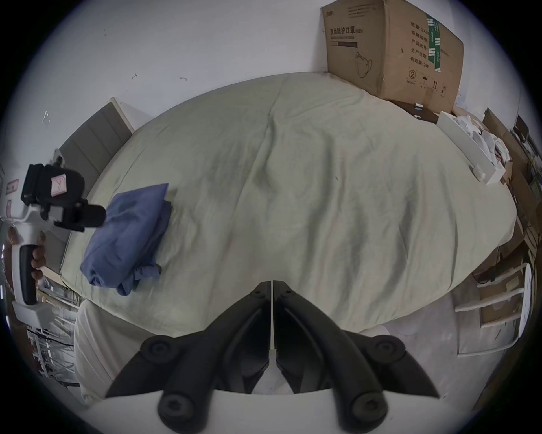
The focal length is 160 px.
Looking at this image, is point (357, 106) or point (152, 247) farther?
point (357, 106)

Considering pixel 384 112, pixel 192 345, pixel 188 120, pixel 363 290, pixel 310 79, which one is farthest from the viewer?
pixel 310 79

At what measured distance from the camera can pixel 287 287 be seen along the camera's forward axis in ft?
0.32

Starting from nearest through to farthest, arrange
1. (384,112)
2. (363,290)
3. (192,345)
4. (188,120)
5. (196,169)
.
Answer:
(192,345)
(363,290)
(196,169)
(384,112)
(188,120)

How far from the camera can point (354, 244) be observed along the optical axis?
161mm

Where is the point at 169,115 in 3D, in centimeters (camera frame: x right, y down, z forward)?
(-55.7, -55.7, 64.8)

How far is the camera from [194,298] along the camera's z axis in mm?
159

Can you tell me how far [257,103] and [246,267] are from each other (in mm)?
484

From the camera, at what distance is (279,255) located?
0.17 meters

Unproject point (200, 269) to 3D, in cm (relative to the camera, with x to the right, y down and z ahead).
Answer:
(-8.5, 6.4, 17.7)

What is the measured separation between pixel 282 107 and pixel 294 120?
0.10 meters

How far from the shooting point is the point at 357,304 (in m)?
0.13

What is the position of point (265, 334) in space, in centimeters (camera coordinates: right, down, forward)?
(-0.3, 7.1, 8.0)

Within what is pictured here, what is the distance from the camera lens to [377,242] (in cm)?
15.6

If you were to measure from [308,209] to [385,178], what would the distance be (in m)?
0.14

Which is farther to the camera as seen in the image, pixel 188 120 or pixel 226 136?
pixel 188 120

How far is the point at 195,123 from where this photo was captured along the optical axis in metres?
0.44

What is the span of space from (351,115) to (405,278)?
1.216ft

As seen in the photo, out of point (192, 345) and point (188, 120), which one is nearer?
point (192, 345)

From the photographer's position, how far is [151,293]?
167 mm

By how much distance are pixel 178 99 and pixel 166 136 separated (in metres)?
0.65

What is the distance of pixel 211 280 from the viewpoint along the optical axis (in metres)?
0.17

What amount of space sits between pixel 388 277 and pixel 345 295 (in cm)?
5.3
